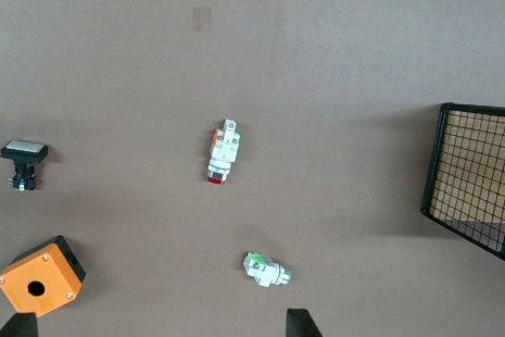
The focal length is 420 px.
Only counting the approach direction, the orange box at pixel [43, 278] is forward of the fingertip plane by 0.35 metres.
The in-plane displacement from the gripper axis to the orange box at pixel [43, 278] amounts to 0.17 metres left and 0.12 metres down.
